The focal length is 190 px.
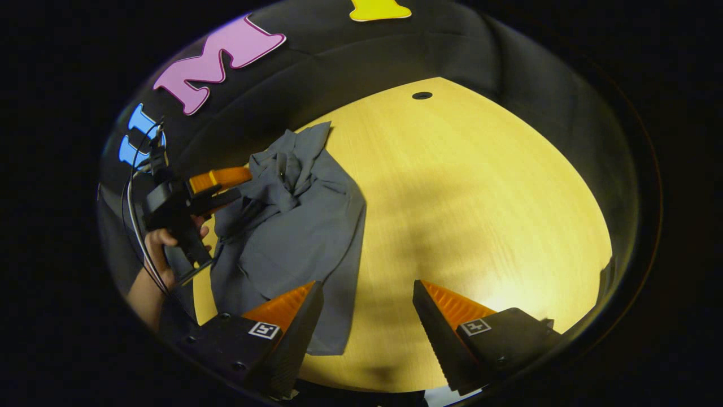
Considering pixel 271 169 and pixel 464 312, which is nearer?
pixel 464 312

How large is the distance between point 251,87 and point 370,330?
1.981 feet

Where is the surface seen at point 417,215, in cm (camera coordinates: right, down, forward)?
(6.7, 1.0, 21.4)

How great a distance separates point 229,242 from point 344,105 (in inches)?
21.71

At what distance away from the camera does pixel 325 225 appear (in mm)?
244

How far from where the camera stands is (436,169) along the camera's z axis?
0.24 metres

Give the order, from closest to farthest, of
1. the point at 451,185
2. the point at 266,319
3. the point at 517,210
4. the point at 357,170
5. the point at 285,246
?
the point at 266,319, the point at 517,210, the point at 451,185, the point at 285,246, the point at 357,170

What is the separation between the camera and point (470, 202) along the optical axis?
192mm

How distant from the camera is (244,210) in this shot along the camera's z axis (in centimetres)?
34.2

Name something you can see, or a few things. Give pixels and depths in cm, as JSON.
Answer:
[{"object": "table", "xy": [480, 198], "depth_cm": 18.8}, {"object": "shirt", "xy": [299, 226], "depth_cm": 26.9}]

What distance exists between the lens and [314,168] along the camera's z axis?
0.33 m

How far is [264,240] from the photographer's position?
0.944ft

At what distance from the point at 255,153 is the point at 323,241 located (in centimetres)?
54.9

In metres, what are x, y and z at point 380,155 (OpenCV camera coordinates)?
(0.031, -0.104, 0.301)

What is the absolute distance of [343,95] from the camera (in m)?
0.44

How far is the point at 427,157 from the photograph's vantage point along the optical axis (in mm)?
254

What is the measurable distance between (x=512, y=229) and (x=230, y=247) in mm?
540

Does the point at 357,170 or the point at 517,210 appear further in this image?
the point at 357,170
